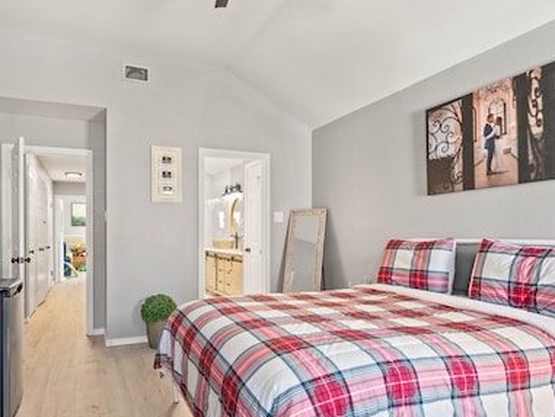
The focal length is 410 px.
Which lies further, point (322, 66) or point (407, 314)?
point (322, 66)

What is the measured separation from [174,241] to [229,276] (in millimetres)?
2105

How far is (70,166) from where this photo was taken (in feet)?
22.1

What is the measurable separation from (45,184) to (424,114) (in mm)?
6179

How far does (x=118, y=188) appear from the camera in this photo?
400cm

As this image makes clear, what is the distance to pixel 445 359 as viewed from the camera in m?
1.57

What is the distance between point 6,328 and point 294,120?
381 cm

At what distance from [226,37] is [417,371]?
342 centimetres

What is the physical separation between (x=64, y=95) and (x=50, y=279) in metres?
4.93

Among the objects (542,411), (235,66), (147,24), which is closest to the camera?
(542,411)

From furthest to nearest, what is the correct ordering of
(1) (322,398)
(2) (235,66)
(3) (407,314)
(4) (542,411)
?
(2) (235,66)
(3) (407,314)
(4) (542,411)
(1) (322,398)

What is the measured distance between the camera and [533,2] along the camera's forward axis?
8.91 ft

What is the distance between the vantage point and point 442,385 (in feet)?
4.97

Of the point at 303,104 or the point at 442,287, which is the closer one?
the point at 442,287

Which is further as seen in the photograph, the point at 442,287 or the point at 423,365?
the point at 442,287

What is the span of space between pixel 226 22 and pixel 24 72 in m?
1.91

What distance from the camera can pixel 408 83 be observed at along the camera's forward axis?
12.5 ft

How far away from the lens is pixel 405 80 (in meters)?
3.78

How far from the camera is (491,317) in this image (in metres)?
2.15

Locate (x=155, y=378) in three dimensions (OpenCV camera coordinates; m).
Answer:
(-0.95, 1.32, 3.01)

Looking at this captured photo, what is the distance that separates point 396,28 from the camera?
3.30m

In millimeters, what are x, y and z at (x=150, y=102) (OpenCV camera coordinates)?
(-1330, -1086, 4212)

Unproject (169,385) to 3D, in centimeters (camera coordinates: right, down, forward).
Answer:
(-80, 131, 288)
